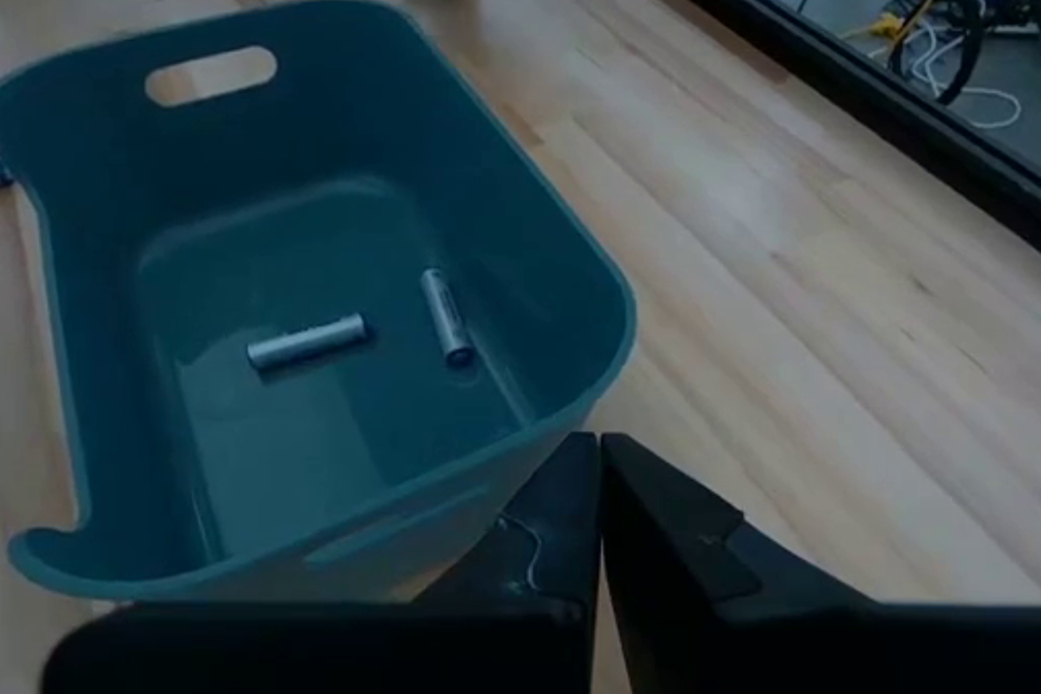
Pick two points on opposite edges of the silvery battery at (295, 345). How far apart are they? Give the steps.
True size ≈ 4.2 cm
Endpoints: (250, 359), (365, 326)
Apparent size = √((365 − 250)² + (359 − 326)²) = 120 px
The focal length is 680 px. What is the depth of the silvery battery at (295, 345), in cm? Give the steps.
Depth = focal length × true size / apparent size = 680 × 4.2 / 120 = 23.8 cm
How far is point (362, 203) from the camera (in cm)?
29.6
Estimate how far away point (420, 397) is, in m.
0.238
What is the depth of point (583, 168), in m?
0.322
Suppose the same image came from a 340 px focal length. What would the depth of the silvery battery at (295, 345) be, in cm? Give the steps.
Depth = focal length × true size / apparent size = 340 × 4.2 / 120 = 11.9 cm
